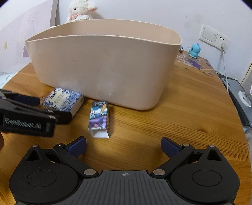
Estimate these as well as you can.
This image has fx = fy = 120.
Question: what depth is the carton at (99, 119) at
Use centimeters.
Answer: Around 15.1 centimeters.

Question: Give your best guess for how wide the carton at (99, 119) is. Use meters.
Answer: 0.025 meters

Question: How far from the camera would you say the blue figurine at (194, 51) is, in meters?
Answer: That's 0.401 meters.

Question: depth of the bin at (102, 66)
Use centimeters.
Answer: 13.2 centimeters, roughly.

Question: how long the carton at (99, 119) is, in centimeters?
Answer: Estimated 5.4 centimeters.

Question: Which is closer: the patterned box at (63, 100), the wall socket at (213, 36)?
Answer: The nearer one is the patterned box.

